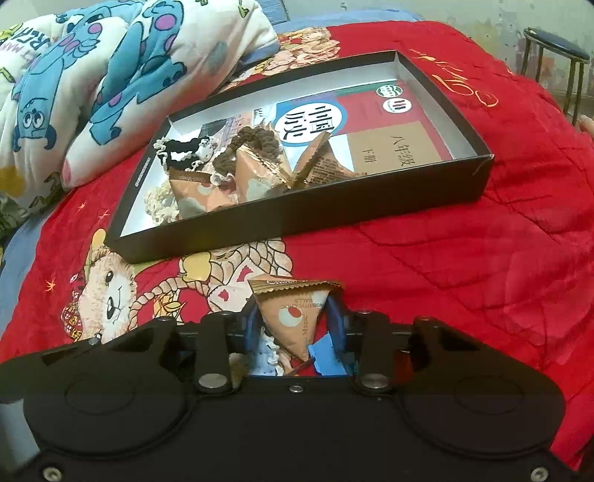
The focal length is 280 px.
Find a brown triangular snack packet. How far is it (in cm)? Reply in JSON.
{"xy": [289, 303], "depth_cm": 12.8}
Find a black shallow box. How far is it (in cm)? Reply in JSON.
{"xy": [415, 188], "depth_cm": 16.3}
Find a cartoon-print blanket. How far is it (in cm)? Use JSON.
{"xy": [502, 266], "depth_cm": 13.7}
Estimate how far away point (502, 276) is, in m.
0.134
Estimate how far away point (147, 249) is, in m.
0.214
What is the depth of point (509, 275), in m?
0.132
